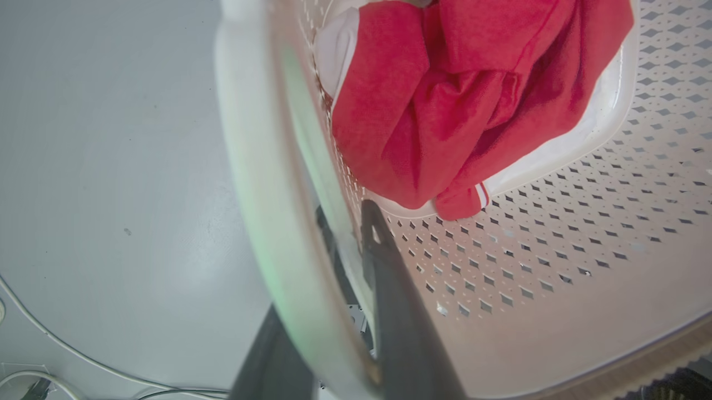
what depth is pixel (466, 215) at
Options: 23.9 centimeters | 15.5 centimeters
23.9 centimeters
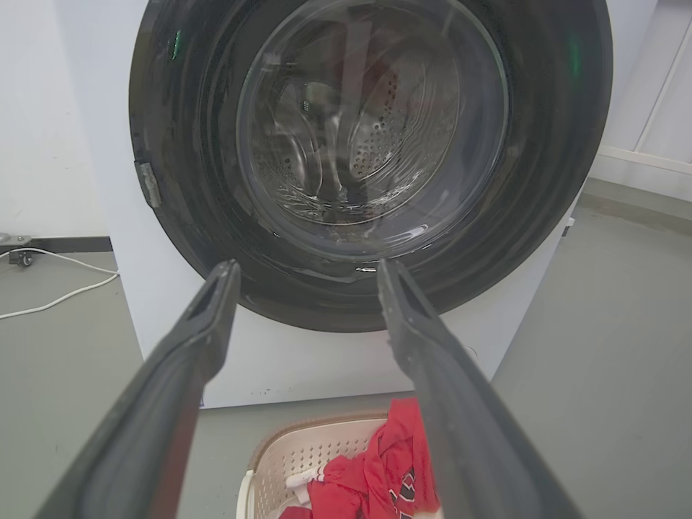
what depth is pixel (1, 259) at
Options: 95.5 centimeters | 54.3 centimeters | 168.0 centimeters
95.5 centimeters
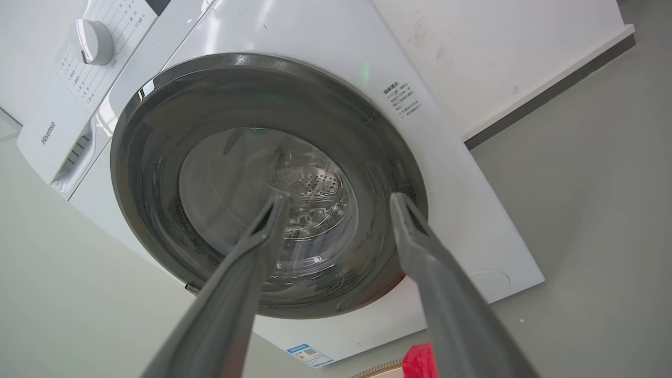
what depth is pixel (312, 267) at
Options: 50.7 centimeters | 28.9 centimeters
50.7 centimeters
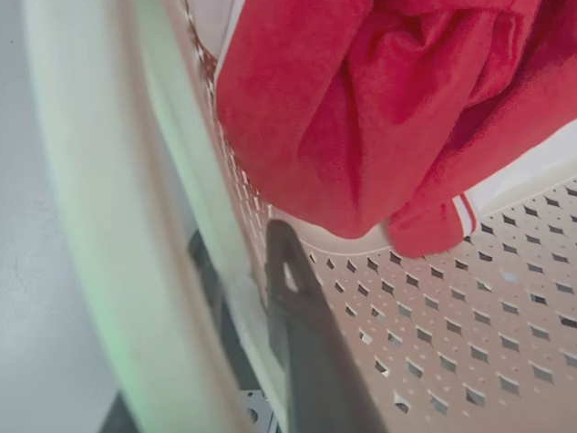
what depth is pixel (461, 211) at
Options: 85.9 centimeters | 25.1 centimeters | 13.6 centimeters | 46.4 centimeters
25.1 centimeters
